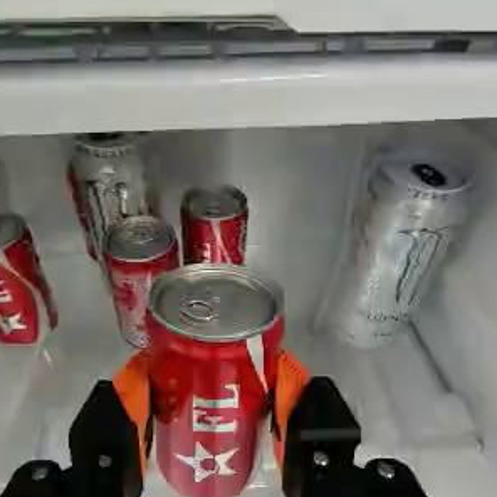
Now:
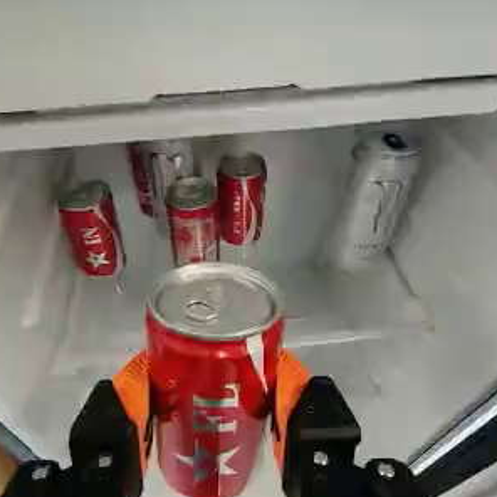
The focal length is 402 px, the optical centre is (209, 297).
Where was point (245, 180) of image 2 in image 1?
[218, 222]
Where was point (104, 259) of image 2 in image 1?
[19, 322]
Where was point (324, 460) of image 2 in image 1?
on the gripper
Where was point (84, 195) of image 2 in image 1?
out of view
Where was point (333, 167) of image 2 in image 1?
[338, 211]
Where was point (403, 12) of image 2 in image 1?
out of view
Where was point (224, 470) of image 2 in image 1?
moved
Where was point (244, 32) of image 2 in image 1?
out of view
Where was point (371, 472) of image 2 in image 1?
on the gripper
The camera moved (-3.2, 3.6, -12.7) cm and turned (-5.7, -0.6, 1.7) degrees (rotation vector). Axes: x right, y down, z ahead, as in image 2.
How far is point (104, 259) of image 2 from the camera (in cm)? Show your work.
Match in image 1: (19, 322)
Lens distortion: small
Corrected for the turn = (19, 322) rotated by (5.7, 0.6, -1.7) degrees = (25, 287)
Disparity in x = 25 - 104 = -79 px
Pixels from centre = 25 - 209 = -184 px
Depth = (focal length * move right - pixels from centre * move ahead) / disparity = (402 * (-3.2) - (-184) * (-12.7)) / (-79) = (-1286.4 - 2336.8) / (-79) = -3623.2 / (-79) = 45.9 cm
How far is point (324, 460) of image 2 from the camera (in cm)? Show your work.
Match in image 1: it moves with the camera, so can't triangulate
Depth ~ 12.9 cm
